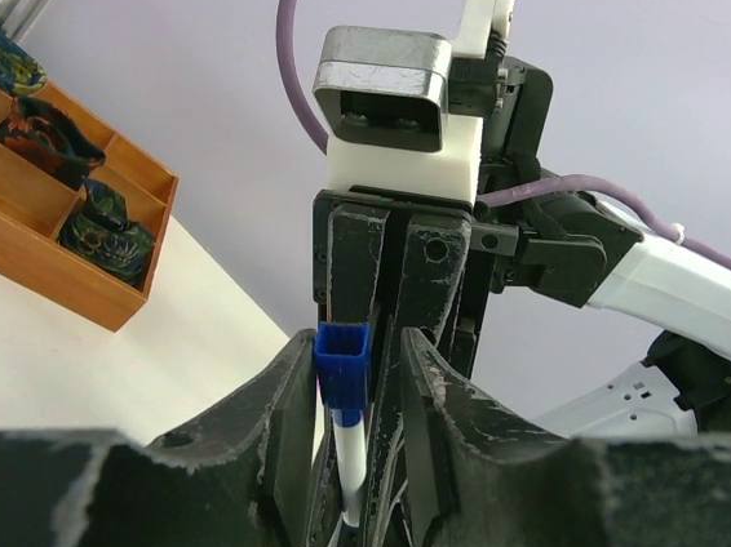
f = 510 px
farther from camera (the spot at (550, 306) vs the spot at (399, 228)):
The spot at (550, 306)
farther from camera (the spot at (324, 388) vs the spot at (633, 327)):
The spot at (633, 327)
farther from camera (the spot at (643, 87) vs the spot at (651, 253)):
The spot at (643, 87)
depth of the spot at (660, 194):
66 centimeters
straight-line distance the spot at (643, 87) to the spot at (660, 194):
14 centimeters
